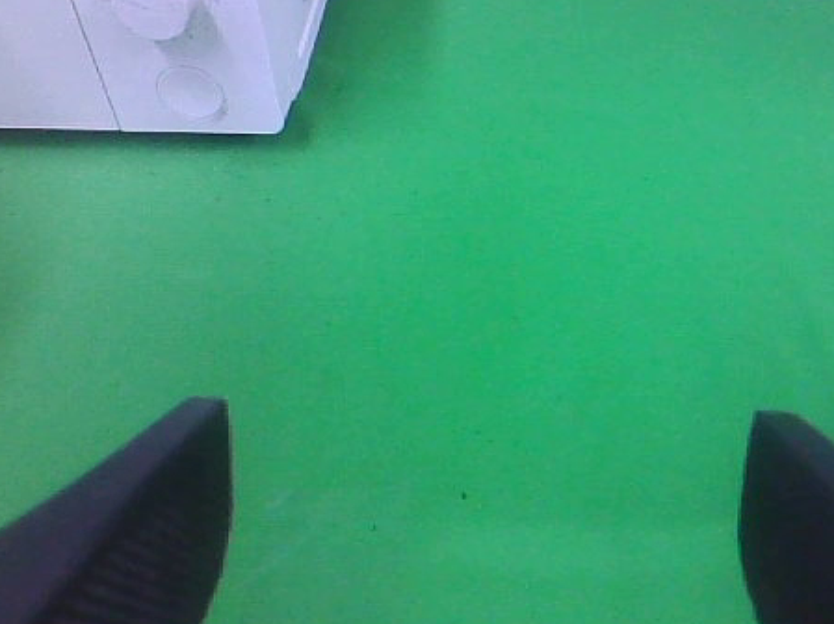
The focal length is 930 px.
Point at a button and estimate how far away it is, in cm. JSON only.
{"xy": [188, 90], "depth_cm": 50.1}
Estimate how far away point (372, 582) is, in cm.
36.2
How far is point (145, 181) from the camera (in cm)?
52.1
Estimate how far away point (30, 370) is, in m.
0.432
